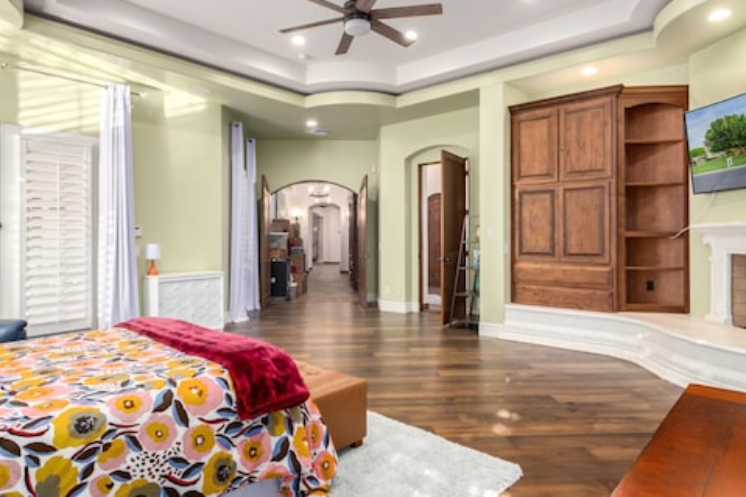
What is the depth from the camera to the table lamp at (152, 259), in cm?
522.7
